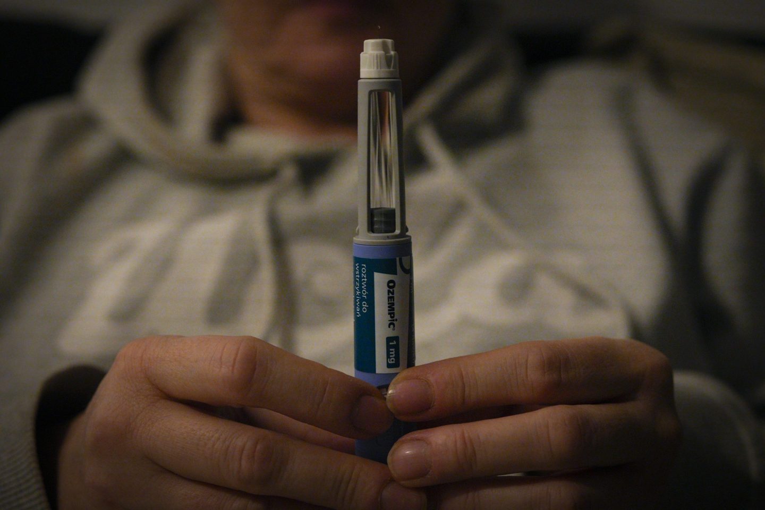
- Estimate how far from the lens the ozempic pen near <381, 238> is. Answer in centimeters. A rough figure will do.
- 27 centimeters.
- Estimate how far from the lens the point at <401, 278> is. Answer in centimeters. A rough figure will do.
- 27 centimeters.
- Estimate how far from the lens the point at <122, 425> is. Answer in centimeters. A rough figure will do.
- 28 centimeters.
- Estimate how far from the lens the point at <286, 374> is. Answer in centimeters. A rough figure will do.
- 27 centimeters.
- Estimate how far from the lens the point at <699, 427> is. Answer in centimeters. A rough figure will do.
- 35 centimeters.
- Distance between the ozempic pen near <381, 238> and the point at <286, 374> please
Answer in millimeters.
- 49 millimeters.
